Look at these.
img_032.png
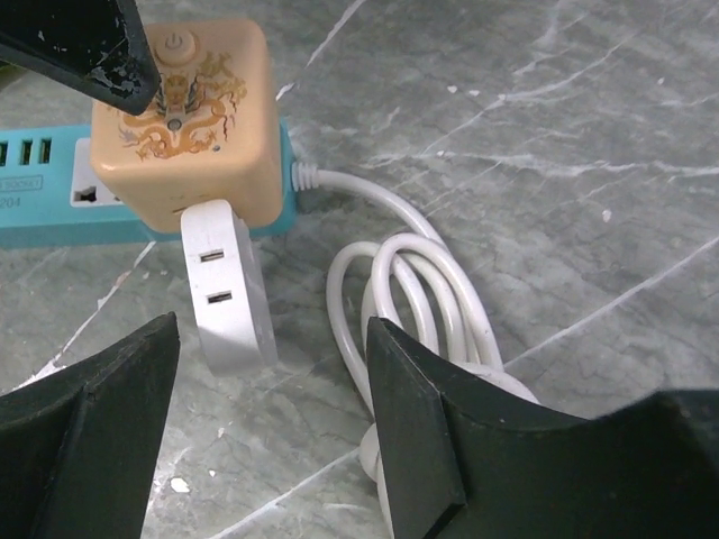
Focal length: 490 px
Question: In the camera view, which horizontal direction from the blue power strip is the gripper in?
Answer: Right.

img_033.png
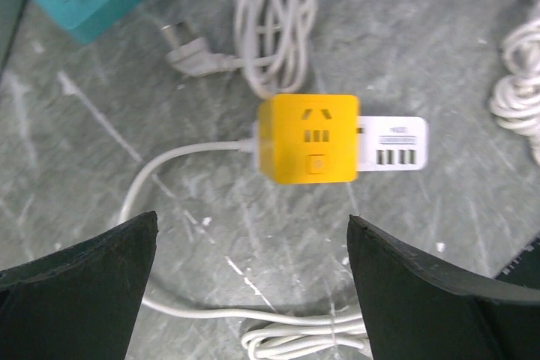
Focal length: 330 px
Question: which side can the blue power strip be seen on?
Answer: Left.

